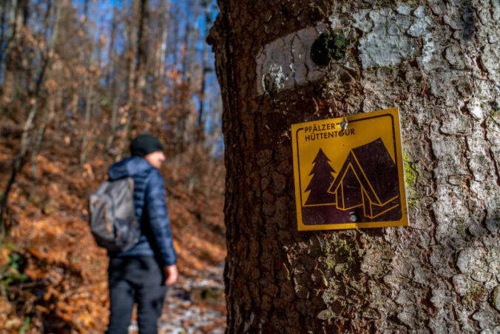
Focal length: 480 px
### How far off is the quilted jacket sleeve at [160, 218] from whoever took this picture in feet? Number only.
9.2

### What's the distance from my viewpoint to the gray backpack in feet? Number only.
8.9

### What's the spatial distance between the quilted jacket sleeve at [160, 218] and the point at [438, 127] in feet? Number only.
6.7

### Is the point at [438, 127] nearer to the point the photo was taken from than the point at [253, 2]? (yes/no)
yes

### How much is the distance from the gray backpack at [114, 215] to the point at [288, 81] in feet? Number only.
6.0

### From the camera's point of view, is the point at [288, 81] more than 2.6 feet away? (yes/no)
yes

